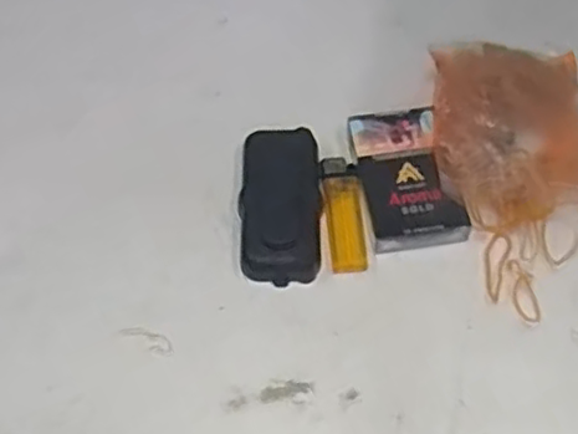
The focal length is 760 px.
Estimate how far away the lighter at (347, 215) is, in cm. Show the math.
Edges: (336, 157), (350, 274)
Real size ≈ 7.6 cm
Size in the image = √((350 − 336)² + (274 − 157)²) = 118 px
Distance = focal length × real size / size in the image = 760 × 7.6 / 118 = 48.9 cm
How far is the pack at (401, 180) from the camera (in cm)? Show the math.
Edges: (389, 112), (426, 247)
Real size ≈ 9.1 cm
Size in the image = √((426 − 389)² + (247 − 112)²) = 140 px
Distance = focal length × real size / size in the image = 760 × 9.1 / 140 = 49.4 cm
